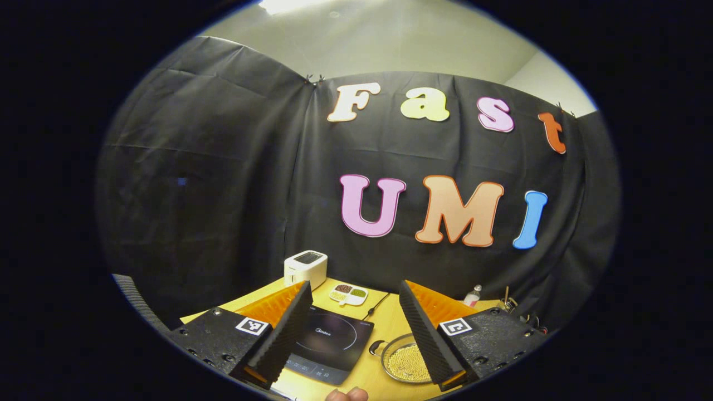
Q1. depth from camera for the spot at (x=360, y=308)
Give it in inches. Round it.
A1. 23

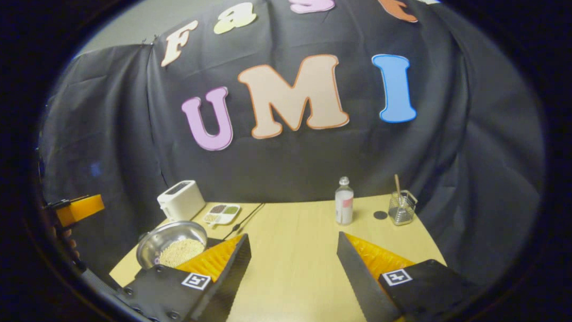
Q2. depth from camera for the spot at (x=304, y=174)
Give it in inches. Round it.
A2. 28

